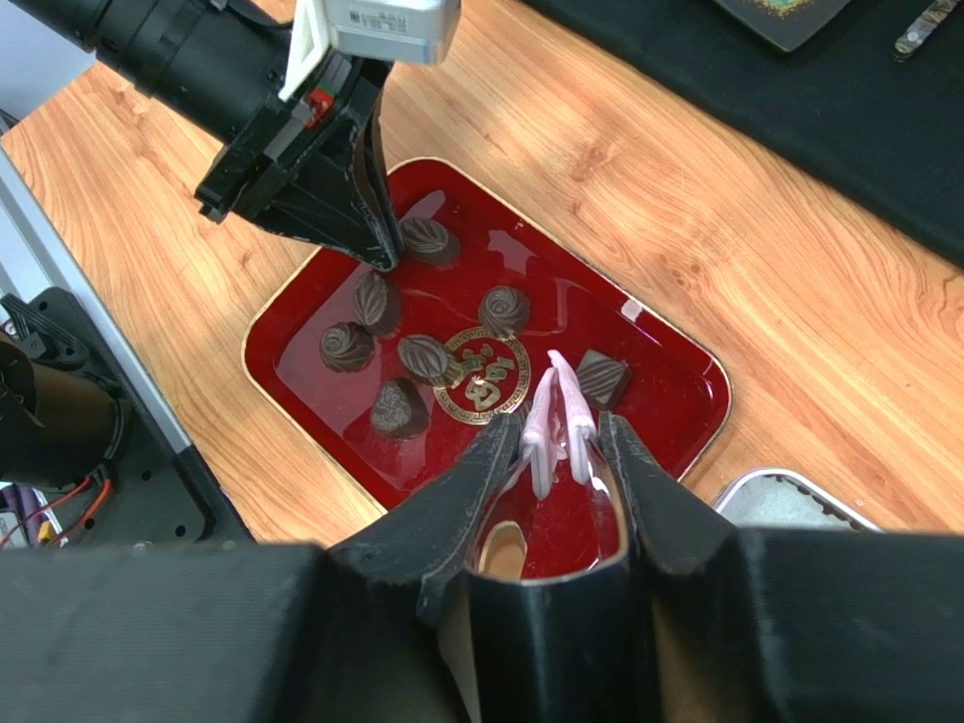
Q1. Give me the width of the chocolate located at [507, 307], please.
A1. ~2.8 centimetres

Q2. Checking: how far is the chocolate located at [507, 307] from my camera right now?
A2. ~36.2 centimetres

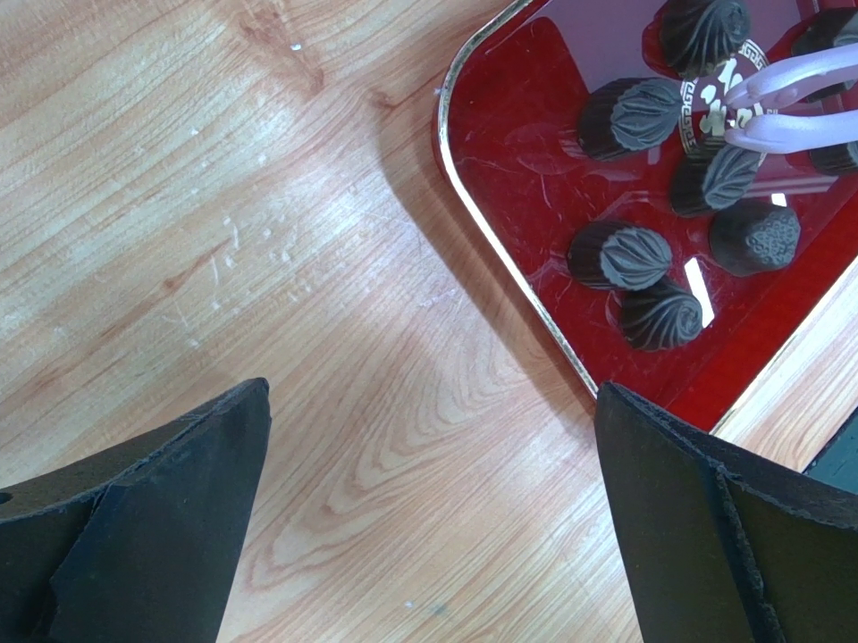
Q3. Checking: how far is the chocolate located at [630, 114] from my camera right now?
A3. ~18.3 centimetres

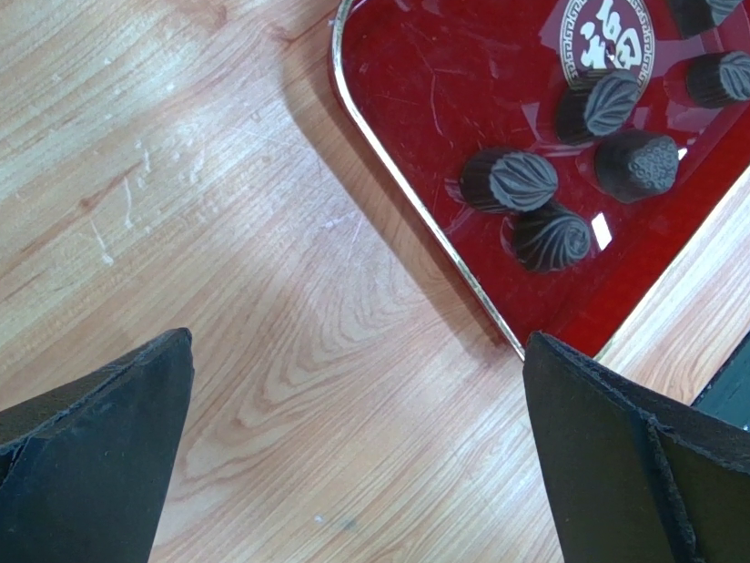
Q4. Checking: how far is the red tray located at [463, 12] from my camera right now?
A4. ~20.7 centimetres

